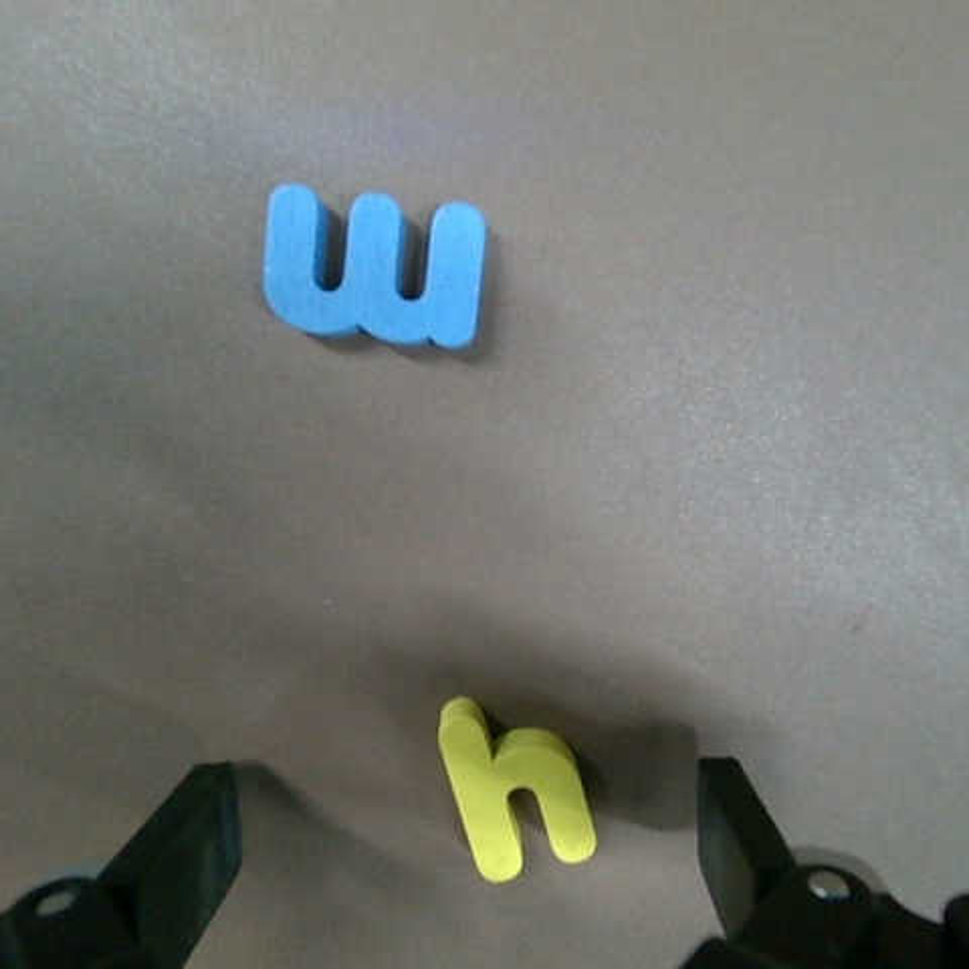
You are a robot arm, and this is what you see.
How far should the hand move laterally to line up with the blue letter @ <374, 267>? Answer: 0.014 meters to the left
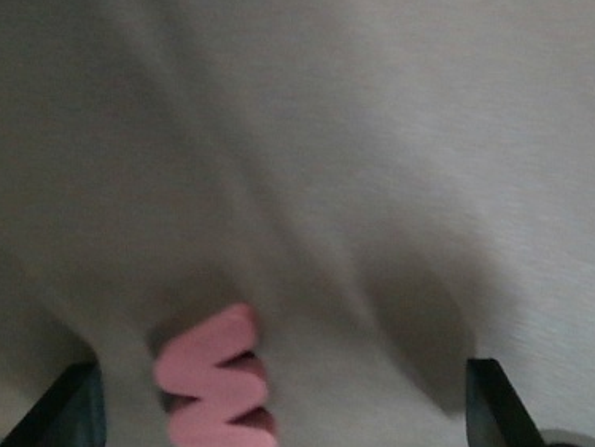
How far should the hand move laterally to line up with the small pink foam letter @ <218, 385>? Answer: 0.014 meters to the left
